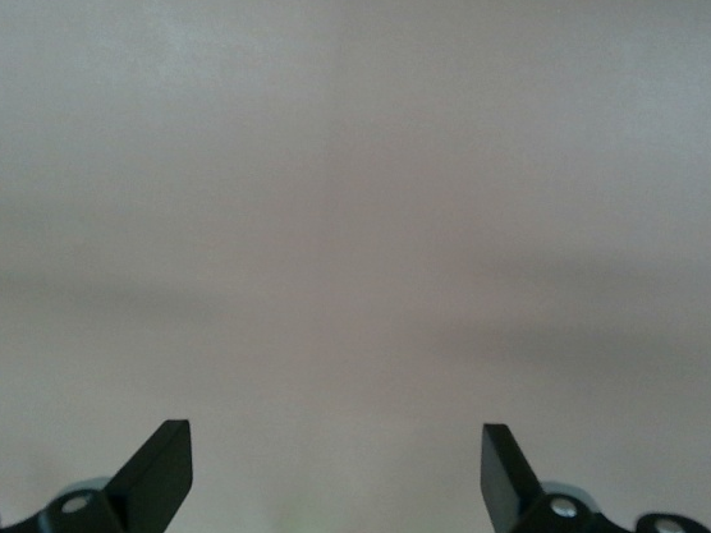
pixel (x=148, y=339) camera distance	60.3 centimeters.
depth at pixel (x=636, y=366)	56.7 centimeters.
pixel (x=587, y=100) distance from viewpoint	49.7 centimeters.
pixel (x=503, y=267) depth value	54.9 centimeters.
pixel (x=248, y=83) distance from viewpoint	51.7 centimeters.
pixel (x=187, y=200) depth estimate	55.4 centimeters.
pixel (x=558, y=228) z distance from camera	53.3 centimeters.
